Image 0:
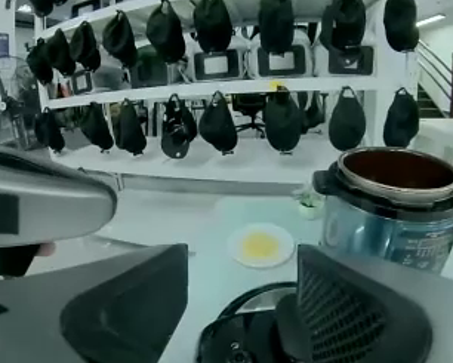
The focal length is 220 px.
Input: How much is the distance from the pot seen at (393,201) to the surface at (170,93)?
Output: 0.906 meters
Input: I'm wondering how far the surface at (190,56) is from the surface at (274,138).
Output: 0.621 meters
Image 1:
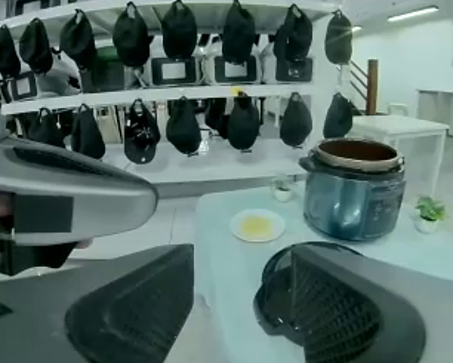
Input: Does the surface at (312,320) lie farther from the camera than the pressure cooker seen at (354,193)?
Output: No
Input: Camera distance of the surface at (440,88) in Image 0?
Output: 2.694 meters
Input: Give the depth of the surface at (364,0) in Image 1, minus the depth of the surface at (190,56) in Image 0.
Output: 2.143 meters
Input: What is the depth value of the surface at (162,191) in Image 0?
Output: 1.911 meters
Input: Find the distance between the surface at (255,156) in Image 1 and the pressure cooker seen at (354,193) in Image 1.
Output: 0.863 meters
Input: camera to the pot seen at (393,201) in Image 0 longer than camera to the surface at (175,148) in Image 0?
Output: No
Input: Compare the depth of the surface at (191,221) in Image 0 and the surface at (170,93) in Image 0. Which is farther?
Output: The surface at (191,221) in Image 0
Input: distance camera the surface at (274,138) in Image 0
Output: 0.871 meters
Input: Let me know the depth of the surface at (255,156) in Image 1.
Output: 1.288 meters
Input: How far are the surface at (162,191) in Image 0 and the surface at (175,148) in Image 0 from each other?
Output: 1.004 meters
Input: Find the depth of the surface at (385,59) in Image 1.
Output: 3.608 meters
